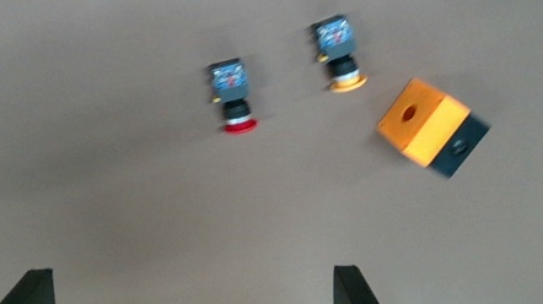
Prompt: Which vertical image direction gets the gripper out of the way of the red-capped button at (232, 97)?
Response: Down

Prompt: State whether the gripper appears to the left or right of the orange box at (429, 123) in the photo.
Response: Left

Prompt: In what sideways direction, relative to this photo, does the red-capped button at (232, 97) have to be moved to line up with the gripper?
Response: Left

